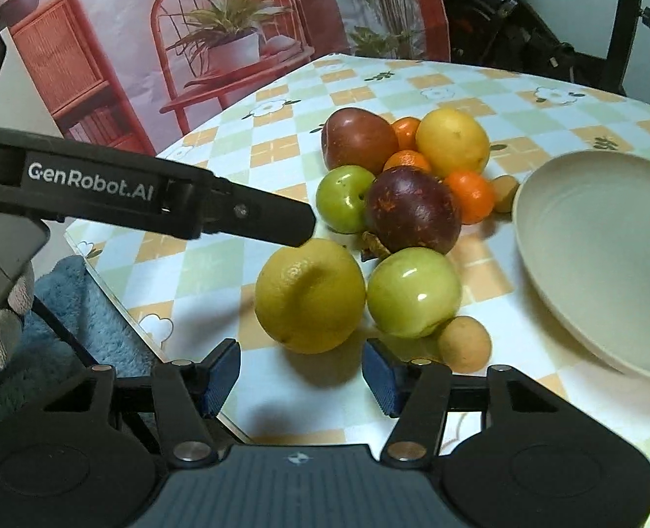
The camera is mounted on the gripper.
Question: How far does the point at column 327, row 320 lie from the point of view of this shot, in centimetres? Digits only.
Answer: 16.6

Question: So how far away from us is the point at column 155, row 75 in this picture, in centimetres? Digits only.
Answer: 77.5

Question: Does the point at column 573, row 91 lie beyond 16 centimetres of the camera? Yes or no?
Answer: Yes

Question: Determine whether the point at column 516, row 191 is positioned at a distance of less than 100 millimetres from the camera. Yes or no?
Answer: No

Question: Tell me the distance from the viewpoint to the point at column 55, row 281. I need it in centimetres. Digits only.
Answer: 28.2

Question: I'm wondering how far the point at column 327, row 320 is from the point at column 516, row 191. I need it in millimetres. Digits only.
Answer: 145

